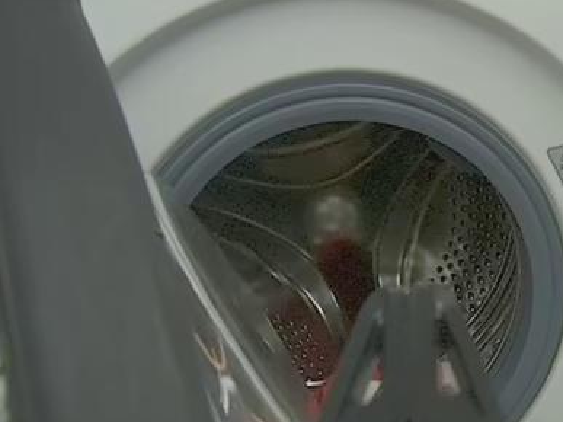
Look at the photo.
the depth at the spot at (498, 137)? approx. 47.5 centimeters
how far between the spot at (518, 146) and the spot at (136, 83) approx. 25.5 centimeters
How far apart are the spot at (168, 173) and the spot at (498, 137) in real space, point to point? approx. 22.0 centimeters
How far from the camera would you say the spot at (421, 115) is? approx. 46.9 centimeters
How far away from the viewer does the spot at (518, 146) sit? approx. 47.6 centimeters
